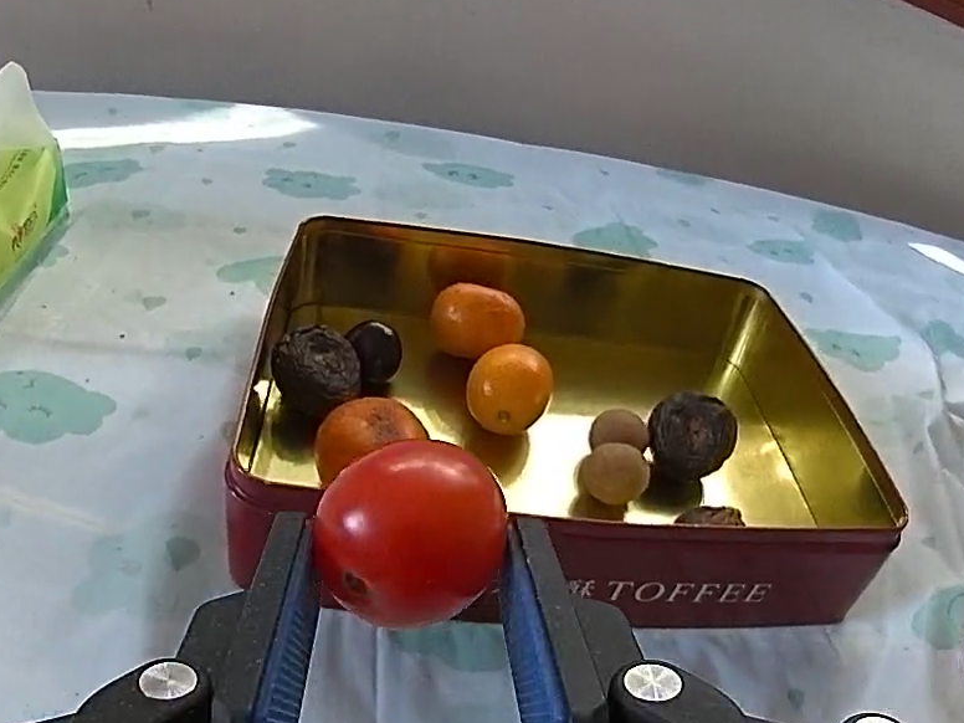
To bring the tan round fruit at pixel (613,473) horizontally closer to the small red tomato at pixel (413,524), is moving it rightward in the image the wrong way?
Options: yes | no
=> yes
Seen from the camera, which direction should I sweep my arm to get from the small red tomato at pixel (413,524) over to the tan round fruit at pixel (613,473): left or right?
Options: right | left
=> right
